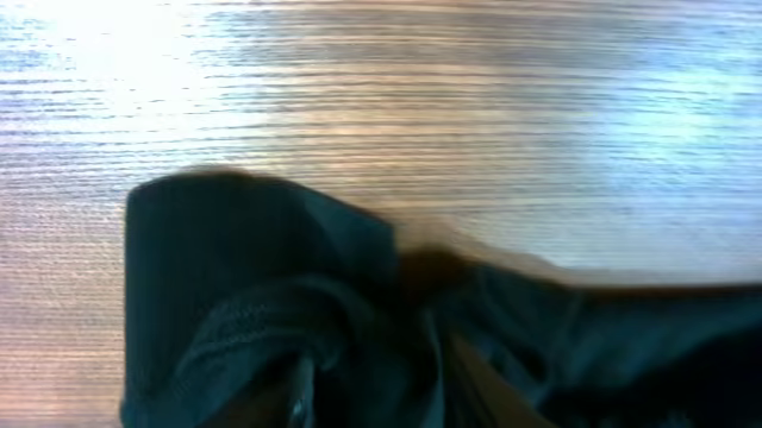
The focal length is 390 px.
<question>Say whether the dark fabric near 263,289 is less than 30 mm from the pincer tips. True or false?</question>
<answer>False</answer>
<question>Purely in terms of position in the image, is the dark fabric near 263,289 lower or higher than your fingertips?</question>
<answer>Higher</answer>
